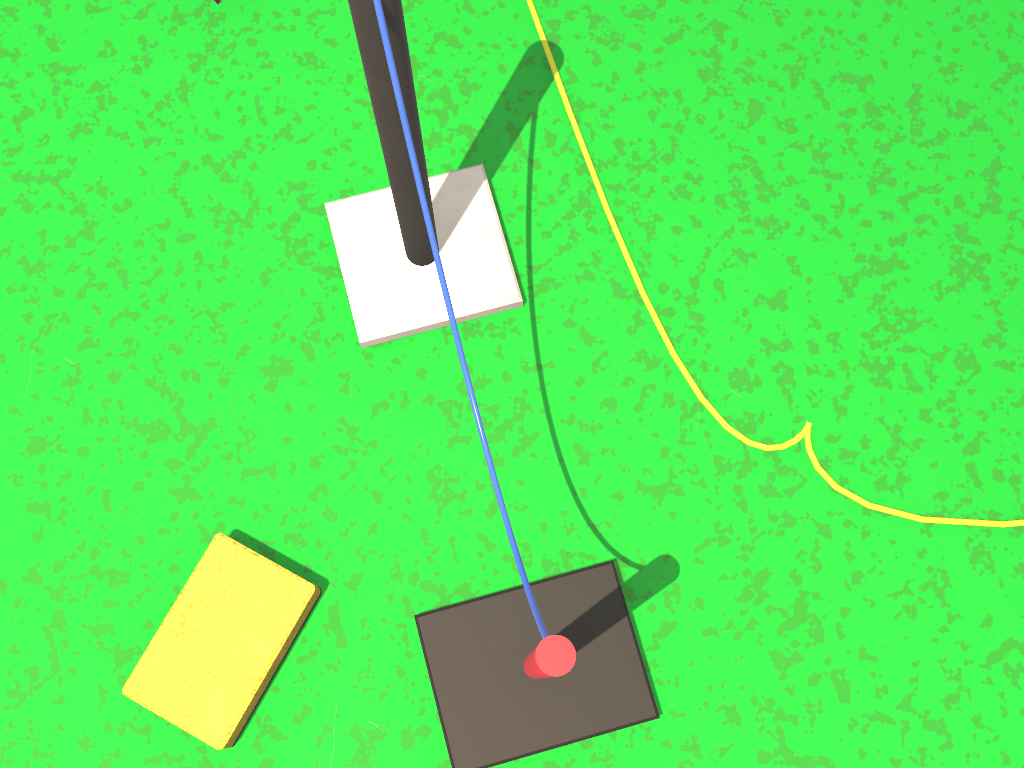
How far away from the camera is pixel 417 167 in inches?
20.21

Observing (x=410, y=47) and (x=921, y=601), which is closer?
(x=921, y=601)

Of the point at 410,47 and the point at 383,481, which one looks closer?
the point at 383,481

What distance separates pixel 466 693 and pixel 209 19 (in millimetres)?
501

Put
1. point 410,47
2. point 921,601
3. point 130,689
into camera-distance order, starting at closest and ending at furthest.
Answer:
point 130,689, point 921,601, point 410,47

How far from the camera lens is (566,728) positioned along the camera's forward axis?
26.64 inches

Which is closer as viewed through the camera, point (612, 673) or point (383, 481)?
point (612, 673)

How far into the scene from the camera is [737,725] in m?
0.692

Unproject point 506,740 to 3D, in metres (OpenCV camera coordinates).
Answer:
(-0.003, 0.211, 0.675)

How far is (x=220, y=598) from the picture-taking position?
680 mm

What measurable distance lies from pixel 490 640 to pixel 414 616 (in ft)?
0.160

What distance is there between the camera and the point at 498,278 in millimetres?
748

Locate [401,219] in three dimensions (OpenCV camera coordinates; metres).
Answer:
(-0.066, -0.099, 0.682)

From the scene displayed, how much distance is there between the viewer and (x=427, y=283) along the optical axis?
0.747 m

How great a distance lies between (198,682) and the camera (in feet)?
2.189

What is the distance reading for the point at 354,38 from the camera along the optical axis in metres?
0.809

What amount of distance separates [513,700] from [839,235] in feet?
1.237

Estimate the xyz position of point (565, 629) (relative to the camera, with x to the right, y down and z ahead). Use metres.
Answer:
(0.032, 0.149, 0.691)

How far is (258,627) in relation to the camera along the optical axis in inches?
26.60

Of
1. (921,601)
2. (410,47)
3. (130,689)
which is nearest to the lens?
(130,689)

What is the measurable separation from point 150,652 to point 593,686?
10.37 inches

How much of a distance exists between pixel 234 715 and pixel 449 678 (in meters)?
0.127

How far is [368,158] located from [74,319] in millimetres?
224
